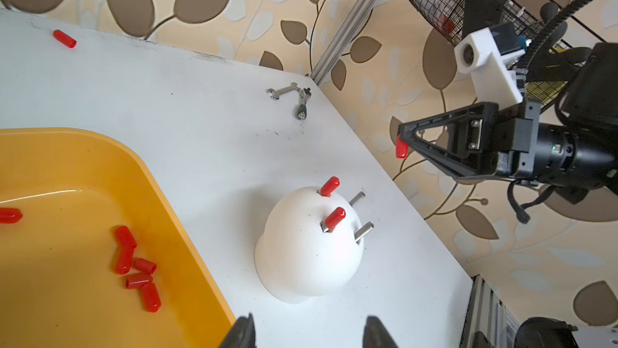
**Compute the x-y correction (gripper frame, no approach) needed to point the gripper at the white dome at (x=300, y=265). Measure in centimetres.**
Left: 0.9 centimetres, down: 9.4 centimetres

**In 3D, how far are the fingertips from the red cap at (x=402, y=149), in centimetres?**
22.7 centimetres

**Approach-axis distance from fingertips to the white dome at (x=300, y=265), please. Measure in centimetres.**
12.9 centimetres

